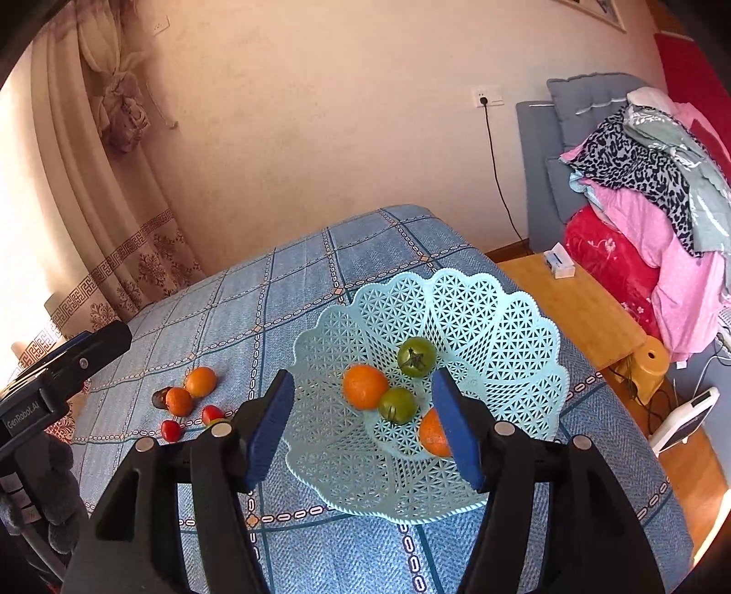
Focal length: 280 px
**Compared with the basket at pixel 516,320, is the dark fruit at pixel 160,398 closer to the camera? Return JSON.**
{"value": false}

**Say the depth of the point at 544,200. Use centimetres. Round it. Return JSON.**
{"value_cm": 114}

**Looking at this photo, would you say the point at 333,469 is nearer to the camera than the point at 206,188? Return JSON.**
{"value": true}

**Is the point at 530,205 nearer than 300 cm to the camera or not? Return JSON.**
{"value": true}

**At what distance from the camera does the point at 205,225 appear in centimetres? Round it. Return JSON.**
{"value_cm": 109}

